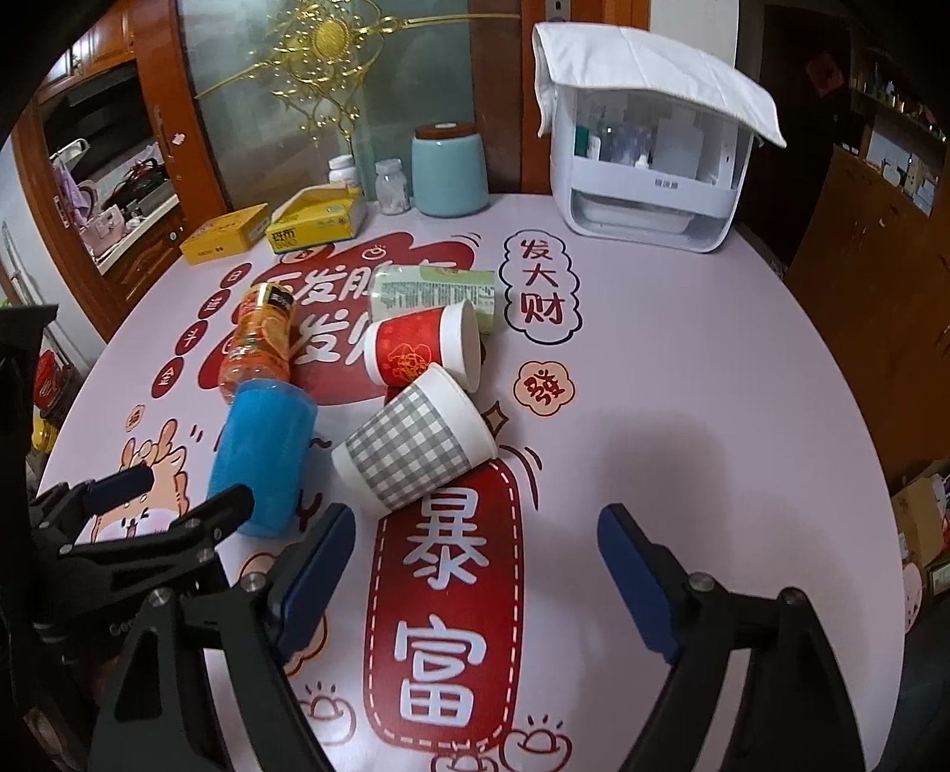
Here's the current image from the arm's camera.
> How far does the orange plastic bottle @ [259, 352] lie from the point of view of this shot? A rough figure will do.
251mm
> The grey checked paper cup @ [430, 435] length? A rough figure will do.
85mm
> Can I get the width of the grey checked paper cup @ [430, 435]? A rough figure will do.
57mm
